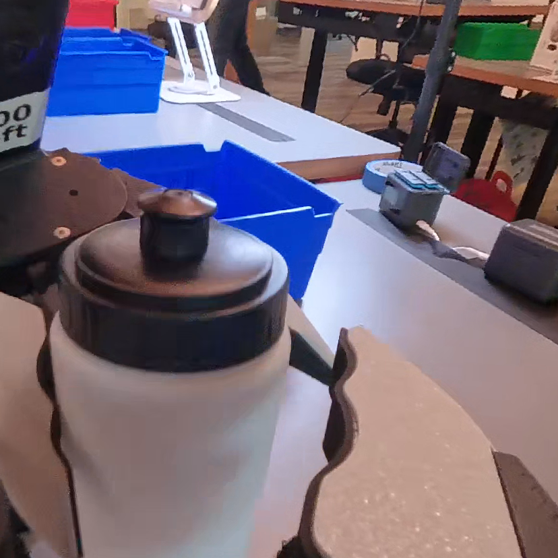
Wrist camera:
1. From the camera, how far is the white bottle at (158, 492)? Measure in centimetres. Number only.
13.9
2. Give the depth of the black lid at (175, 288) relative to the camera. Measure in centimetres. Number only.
12.5
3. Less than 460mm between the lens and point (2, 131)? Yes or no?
Yes.
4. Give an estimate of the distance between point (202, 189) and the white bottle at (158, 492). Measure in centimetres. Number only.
55.3
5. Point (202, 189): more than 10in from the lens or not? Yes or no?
Yes.
